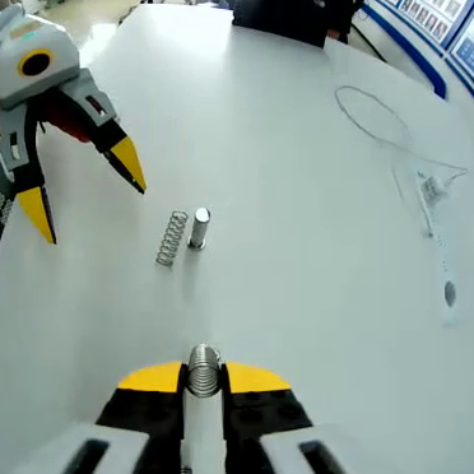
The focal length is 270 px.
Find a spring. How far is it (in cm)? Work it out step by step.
Location: (170, 244)
Edges: (163, 263), (181, 211)
Size in pixels = sqrt((181 - 163)**2 + (263 - 211)**2) = 55 px
Real size ~ 5.3 cm
Distance = focal length * real size / size in pixels = 270 * 5.3 / 55 = 26.0 cm
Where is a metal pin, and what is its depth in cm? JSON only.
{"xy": [201, 215], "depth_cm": 20.0}
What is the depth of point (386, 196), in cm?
31.5
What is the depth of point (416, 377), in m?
0.219
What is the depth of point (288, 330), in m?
0.231
